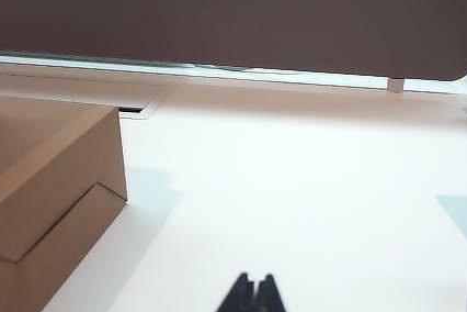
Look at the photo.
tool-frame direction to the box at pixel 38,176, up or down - down
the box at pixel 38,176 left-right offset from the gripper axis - left 15 cm
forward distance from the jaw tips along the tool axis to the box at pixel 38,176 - 16 cm
